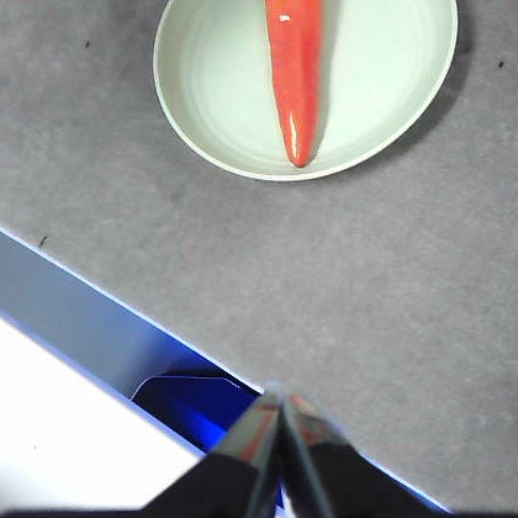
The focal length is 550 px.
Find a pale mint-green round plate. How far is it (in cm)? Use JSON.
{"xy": [386, 48], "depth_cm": 36.9}
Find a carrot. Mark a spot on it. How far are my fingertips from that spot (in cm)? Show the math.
Where the fingertips would meet: at (281, 401), depth ≈ 13.4 cm
Carrot: at (292, 19), depth ≈ 36.3 cm
Ahead = object depth - fingertip depth = 36.3 - 13.4 = 22.9 cm
Right of the fingertips ≈ 0.7 cm
Down from the fingertips ≈ -20.5 cm
Straight-line distance = sqrt(ahead^2 + right^2 + down^2) = sqrt(22.9^2 + 0.7^2 + (-20.5)^2) = 30.7 cm
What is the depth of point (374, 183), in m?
0.35
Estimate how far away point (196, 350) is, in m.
0.35
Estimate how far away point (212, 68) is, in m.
0.40
